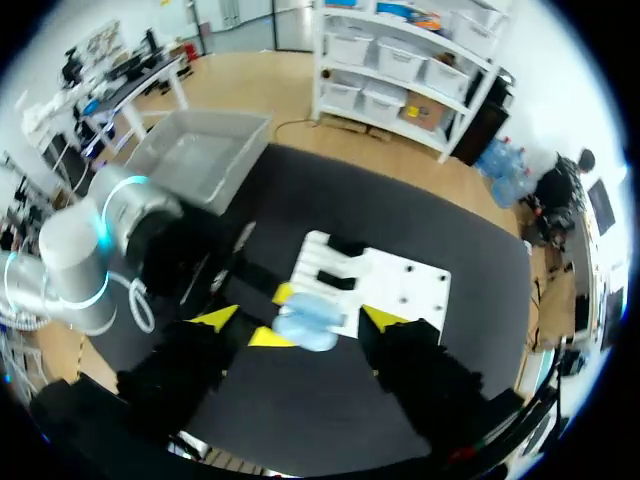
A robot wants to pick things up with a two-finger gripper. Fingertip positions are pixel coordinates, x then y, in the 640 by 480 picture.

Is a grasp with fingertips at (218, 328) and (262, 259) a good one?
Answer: No

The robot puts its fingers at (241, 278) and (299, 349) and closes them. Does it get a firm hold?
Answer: No

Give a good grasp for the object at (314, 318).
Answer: [[247, 355], [296, 276]]

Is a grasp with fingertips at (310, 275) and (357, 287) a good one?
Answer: Yes

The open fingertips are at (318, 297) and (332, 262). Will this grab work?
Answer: No

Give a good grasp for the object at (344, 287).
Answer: [[312, 273], [356, 290]]

